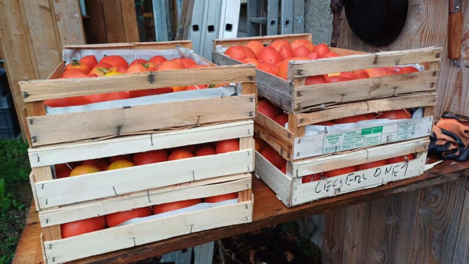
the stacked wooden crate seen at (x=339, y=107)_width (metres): 0.38
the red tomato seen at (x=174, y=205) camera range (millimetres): 964
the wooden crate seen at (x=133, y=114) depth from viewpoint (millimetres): 895
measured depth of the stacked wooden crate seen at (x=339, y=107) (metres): 1.04
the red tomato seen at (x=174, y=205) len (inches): 4
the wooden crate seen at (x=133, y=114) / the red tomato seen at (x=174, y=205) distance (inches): 8
